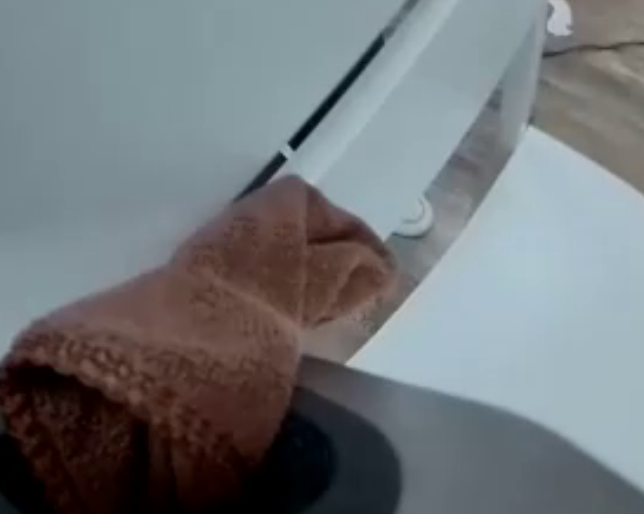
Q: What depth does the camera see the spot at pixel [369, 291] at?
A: 13.4 centimetres
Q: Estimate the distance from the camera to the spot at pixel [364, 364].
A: 39.3 centimetres
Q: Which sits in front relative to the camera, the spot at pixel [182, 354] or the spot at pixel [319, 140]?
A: the spot at pixel [182, 354]
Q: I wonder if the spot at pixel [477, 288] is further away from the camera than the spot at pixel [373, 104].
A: yes
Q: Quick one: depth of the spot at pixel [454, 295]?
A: 38.5 centimetres
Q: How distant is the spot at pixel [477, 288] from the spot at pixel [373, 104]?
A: 29.9 centimetres
